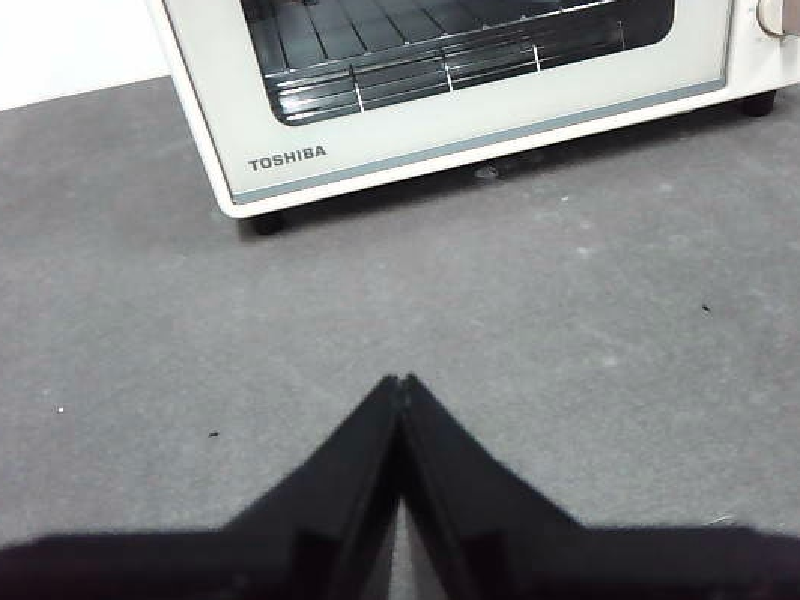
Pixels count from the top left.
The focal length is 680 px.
> Aligning with the oven located at <429, 32>. Lateral correction? Vertical correction?
1.4 centimetres to the right and 5.8 centimetres up should do it.
> Moving forward 30 centimetres along where it's aimed, does the hand stay short of the oven located at <429, 32>?
no
